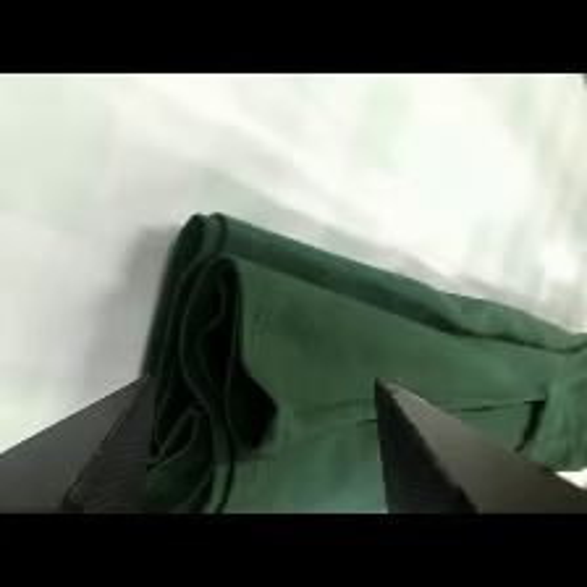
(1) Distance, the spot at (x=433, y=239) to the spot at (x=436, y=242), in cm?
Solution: 0.5 centimetres
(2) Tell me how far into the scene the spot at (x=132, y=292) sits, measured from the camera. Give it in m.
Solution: 0.205 metres
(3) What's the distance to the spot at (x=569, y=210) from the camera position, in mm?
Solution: 571 millimetres
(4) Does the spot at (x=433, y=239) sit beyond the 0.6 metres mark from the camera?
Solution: no
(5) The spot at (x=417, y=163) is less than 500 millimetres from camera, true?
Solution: yes
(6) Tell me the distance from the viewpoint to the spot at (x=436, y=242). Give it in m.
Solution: 0.372 metres
